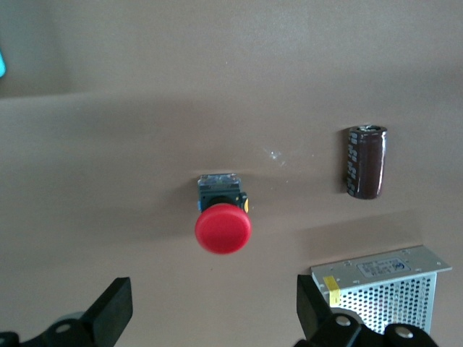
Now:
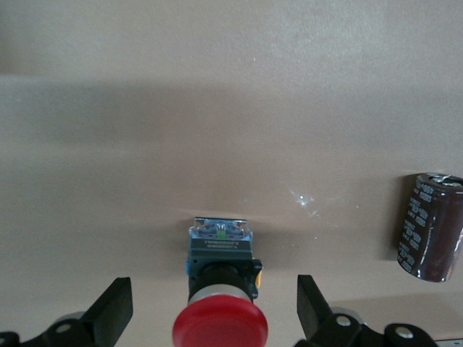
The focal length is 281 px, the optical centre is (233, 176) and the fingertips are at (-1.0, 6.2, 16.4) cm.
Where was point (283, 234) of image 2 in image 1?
[263, 181]
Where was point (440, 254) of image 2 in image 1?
[370, 178]
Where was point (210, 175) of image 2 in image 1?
[208, 144]
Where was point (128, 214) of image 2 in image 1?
[155, 178]
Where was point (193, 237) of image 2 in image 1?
[201, 185]
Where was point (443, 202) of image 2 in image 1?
[364, 142]
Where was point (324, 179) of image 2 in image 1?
[286, 138]
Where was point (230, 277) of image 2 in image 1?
[226, 200]
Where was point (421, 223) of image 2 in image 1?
[354, 160]
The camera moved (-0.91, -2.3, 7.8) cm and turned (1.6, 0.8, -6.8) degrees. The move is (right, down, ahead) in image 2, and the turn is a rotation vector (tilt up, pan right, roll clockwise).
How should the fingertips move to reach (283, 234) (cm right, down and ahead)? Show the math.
In image 1: (263, 181)
Lens distortion: small
With the camera's turn undone = (263, 181) rotated by (-1.6, -0.8, 6.8) degrees = (258, 192)
Shift in y = 192 - 234 = -42 px
Pixels from centre = 192 - 176 = 16 px
Depth = (focal length · move down - pixels from centre · move ahead) / shift = (281 · (-2.3) - 16 · 7.8) / (-42) = (-646.3 - 124.8) / (-42) = -771.1 / (-42) = 18.4 cm
Right of the camera = (x - centre x) · depth / focal length = (283 - 233) · 18.4 / 281 = 3.3 cm
Down from the camera = (y - centre y) · depth / focal length = (234 - 176) · 18.4 / 281 = 3.8 cm
From the fingertips = (right, down, depth) - fingertips = (3.3, 3.8, 18.4) - (-1.0, 6.2, 16.4) = (4.3, -2.4, 2.0) cm
Between the fingers? no
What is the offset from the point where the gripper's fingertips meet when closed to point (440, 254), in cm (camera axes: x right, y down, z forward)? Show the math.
In image 1: (370, 178)
Lens distortion: small
With the camera's turn undone = (370, 178) rotated by (-1.6, -0.8, 6.8) degrees = (364, 202)
Shift in x = 364 - 440 = -76 px
Pixels from centre = 364 - 233 = 131 px
Depth = (focal length · move right - pixels from centre · move ahead) / shift = (281 · (-0.91) - 131 · 7.8) / (-76) = (-255.71 - 1021.8) / (-76) = -1277.51 / (-76) = 16.8 cm
Right of the camera = (x - centre x) · depth / focal length = (440 - 233) · 16.8 / 281 = 12.4 cm
Down from the camera = (y - centre y) · depth / focal length = (254 - 176) · 16.8 / 281 = 4.7 cm
From the fingertips = (right, down, depth) - fingertips = (12.4, 4.7, 16.8) - (-1.0, 6.2, 16.4) = (13.4, -1.5, 0.4) cm
Between the fingers? no
